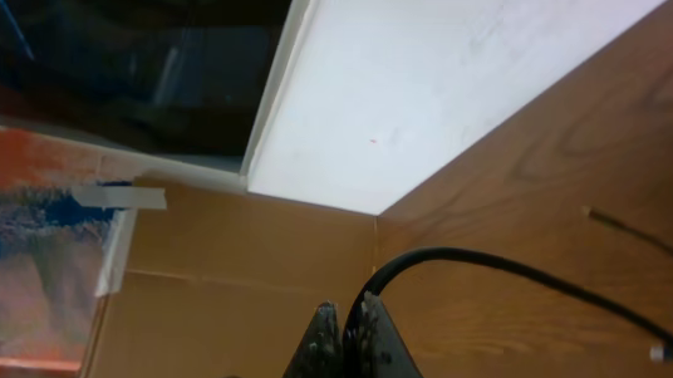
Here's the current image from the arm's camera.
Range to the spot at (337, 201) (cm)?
107.2
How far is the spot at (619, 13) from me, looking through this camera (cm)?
45.8
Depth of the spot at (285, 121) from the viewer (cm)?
74.2
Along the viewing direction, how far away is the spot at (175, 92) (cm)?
81.0
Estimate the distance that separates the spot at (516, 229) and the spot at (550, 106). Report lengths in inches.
7.2
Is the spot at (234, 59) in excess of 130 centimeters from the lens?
no
